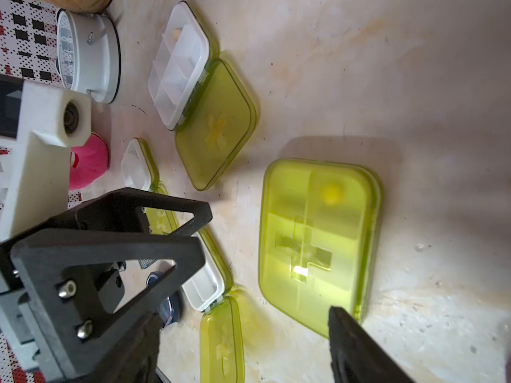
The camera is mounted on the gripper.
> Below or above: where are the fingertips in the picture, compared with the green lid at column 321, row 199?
below
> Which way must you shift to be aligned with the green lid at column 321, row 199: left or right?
right
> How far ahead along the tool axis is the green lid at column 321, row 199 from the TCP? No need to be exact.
around 6 centimetres
